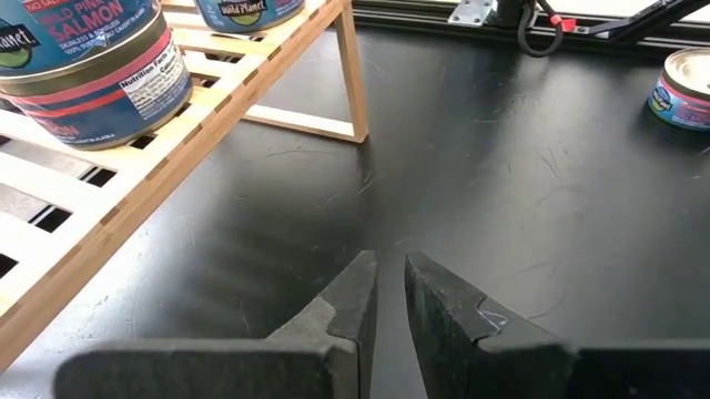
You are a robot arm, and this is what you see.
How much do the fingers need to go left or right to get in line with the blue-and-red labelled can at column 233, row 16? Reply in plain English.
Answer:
The arm's lateral step to align the jaws with the blue-and-red labelled can at column 233, row 16 is 9.3 centimetres to the left.
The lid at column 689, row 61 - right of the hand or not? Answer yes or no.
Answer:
yes
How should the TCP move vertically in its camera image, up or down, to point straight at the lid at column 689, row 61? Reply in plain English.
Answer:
To face the lid at column 689, row 61 head-on, the arm should shift in its camera frame up.
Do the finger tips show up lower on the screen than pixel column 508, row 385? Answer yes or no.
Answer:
No.
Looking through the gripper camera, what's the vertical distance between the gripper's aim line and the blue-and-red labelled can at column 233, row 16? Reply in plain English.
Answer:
The vertical component of the blue-and-red labelled can at column 233, row 16's offset from the gripper axis, in the wrist image, is 9.2 centimetres up.
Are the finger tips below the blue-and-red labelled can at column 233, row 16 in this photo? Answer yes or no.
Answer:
Yes.
